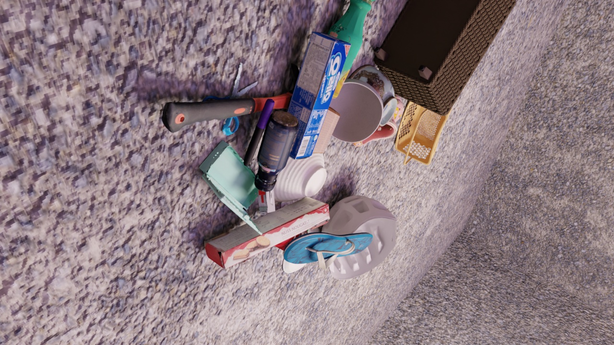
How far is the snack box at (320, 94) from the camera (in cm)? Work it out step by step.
Edge pixels: (331, 36), (292, 157)
Real span across the line of sight ≈ 23.1 cm
Span in the image = √((331 − 292)² + (157 − 36)²) = 127 px
Focal length ≈ 440 px
Depth = focal length × real span ÷ span in the image = 440 × 23.1 ÷ 127 = 80.0 cm
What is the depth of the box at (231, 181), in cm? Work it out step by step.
Edge pixels: (203, 160), (262, 234)
Real span across the line of sight ≈ 17.4 cm
Span in the image = √((262 − 203)² + (234 − 160)²) = 95 px
Depth = focal length × real span ÷ span in the image = 440 × 17.4 ÷ 95 = 80.6 cm
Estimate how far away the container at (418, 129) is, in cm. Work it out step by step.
Edge pixels: (424, 107), (403, 164)
Real span across the line of sight ≈ 18.2 cm
Span in the image = √((424 − 403)² + (164 − 107)²) = 61 px
Depth = focal length × real span ÷ span in the image = 440 × 18.2 ÷ 61 = 131.3 cm
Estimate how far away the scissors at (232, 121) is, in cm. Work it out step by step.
Edge pixels: (203, 101), (242, 63)
Real span across the line of sight ≈ 8.9 cm
Span in the image = √((242 − 203)² + (101 − 63)²) = 54 px
Depth = focal length × real span ÷ span in the image = 440 × 8.9 ÷ 54 = 72.5 cm
